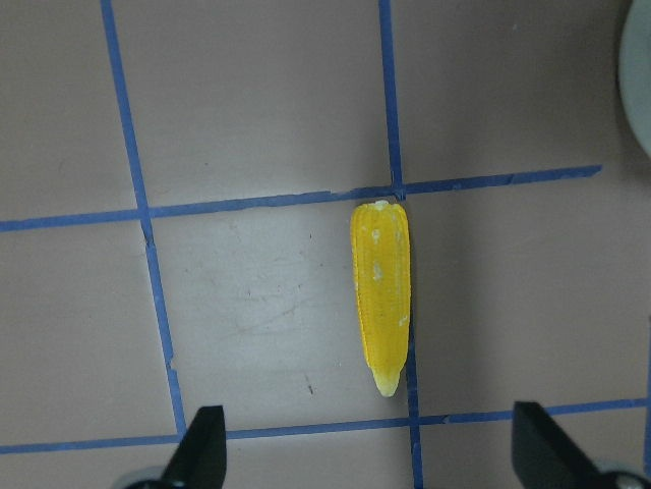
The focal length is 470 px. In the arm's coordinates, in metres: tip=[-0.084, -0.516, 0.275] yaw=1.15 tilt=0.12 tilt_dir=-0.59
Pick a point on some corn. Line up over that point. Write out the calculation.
Corn: at (378, 224)
Spot straight below the gripper: (347, 238)
Gap right in the image ≈ 0.025 m
Gap up in the image ≈ 0.022 m
Image right, in the arm's axes = (cos(yaw), sin(yaw)) = (cos(1.15), sin(1.15)) = (0.408, 0.913)
Image up, in the arm's axes = (-sin(yaw), cos(yaw)) = (-0.913, 0.408)
Move = gap right × image right + gap up × image up = 0.025 × (0.408, 0.913) + 0.022 × (-0.913, 0.408) = (-0.010, 0.032) m
Target = tip + move = (-0.084, -0.516) + (-0.010, 0.032) = (-0.094, -0.484) m
Distance to move = √((-0.010)² + 0.032²) = 0.034 m
Lined up before moving (within 0.02 m)? 0.034 ≥ 0.02, so no
